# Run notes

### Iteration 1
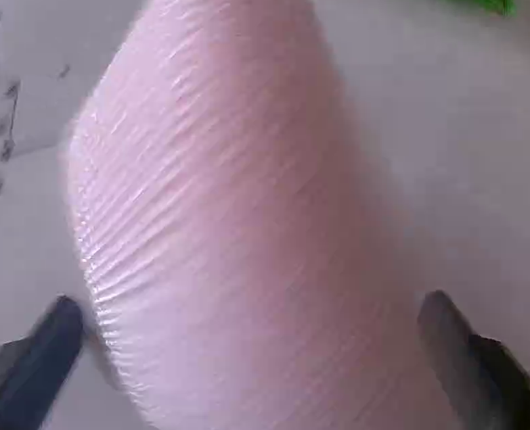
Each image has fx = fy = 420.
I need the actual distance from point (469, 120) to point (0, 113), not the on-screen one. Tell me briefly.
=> approx 178 mm
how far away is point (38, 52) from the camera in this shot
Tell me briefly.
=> About 139 mm from the camera.
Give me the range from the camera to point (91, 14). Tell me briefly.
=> The camera is 144 mm from point (91, 14).

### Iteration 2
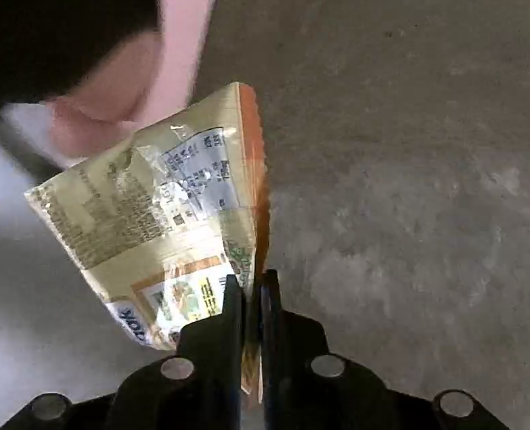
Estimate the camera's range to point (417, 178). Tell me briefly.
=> The depth is 213 mm.
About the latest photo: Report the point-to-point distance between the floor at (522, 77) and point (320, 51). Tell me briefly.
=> About 123 mm apart.
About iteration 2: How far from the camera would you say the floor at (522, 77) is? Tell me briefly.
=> Close to 201 mm.
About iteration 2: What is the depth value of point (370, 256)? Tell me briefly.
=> The depth is 217 mm.
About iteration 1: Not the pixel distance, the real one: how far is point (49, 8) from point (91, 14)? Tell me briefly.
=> Around 23 mm.
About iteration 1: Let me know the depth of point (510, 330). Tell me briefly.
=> The camera is 125 mm from point (510, 330).
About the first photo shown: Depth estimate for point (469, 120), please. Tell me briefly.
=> About 140 mm.
